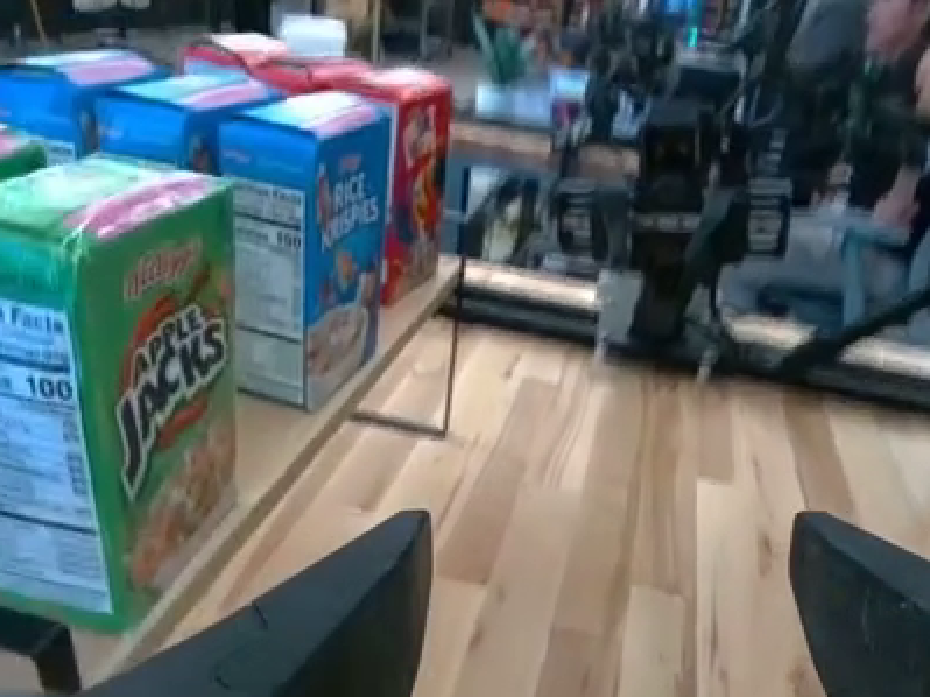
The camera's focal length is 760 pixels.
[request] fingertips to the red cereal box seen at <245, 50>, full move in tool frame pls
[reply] left 0.182 m, up 0.105 m, forward 0.365 m
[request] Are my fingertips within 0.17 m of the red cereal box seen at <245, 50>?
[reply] no
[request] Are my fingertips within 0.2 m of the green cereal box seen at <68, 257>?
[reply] yes
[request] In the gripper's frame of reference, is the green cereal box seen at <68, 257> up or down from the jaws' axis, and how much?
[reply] up 0.032 m
